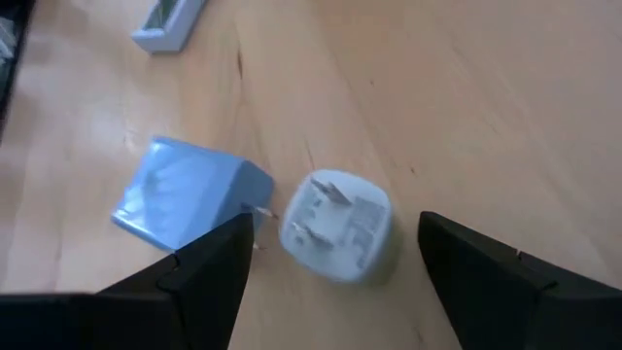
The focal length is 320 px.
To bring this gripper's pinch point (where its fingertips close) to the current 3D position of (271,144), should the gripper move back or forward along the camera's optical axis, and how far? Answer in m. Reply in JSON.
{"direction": "forward", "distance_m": 0.044}

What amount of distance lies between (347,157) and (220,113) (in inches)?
3.19

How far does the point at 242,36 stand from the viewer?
0.629 feet

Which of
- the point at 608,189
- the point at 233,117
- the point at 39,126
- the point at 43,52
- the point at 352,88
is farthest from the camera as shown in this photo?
the point at 43,52

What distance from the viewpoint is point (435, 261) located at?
0.094 meters

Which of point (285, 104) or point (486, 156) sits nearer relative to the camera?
point (486, 156)

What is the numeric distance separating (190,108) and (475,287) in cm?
17.0

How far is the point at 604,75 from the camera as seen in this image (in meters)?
0.110

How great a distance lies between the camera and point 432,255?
96mm

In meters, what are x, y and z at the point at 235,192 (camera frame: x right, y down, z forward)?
(-0.028, 0.007, 0.121)

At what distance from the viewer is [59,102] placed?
0.816 feet

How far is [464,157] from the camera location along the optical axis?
0.118m

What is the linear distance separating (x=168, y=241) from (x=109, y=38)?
0.220 m

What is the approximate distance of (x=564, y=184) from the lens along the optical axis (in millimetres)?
103

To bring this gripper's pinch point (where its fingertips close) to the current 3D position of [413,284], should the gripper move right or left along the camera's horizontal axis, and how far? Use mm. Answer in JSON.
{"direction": "right", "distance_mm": 25}

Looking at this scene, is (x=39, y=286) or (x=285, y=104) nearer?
(x=285, y=104)

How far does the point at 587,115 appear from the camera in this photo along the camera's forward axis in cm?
10.7

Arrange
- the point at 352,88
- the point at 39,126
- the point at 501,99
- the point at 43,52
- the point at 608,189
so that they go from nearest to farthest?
1. the point at 608,189
2. the point at 501,99
3. the point at 352,88
4. the point at 39,126
5. the point at 43,52

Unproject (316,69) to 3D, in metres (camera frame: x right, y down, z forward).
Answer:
(0.003, -0.053, 0.160)

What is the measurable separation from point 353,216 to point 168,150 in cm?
9.1

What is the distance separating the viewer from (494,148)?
0.115 metres

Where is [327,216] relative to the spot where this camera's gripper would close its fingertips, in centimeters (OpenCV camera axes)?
(-0.6, -0.6, -1.7)

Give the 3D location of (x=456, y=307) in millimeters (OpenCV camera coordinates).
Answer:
(40, 36, 85)

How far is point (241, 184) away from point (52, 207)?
0.530 feet

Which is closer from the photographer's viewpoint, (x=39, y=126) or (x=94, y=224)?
(x=94, y=224)

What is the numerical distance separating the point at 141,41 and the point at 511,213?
233 millimetres

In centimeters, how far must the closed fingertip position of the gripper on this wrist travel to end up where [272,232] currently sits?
3.8
